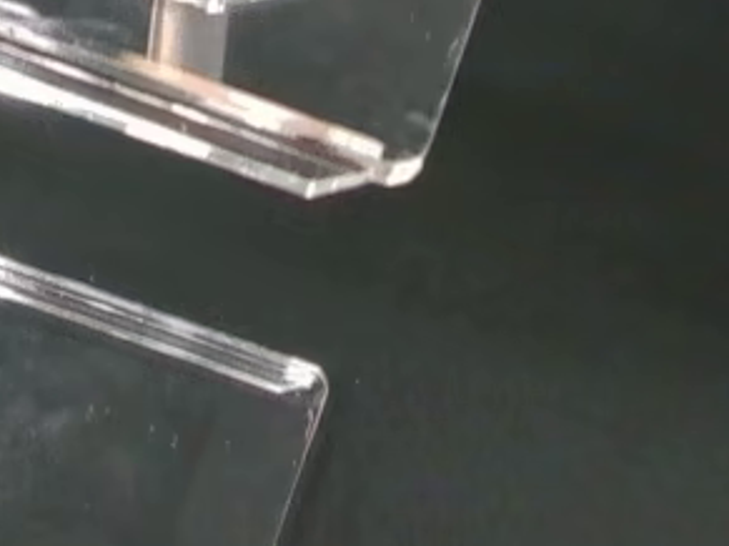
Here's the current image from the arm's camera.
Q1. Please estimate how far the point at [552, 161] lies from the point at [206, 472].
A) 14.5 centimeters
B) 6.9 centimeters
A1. A

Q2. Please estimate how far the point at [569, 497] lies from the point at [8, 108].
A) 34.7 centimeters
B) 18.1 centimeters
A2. B

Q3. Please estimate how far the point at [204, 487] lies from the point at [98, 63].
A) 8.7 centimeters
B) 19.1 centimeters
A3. B

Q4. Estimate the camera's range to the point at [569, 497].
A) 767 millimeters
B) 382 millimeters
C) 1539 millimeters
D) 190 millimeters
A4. B

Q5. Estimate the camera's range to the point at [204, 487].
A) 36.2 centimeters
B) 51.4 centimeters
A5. A

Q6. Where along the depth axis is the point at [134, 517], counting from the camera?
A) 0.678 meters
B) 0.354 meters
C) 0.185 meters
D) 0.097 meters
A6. B

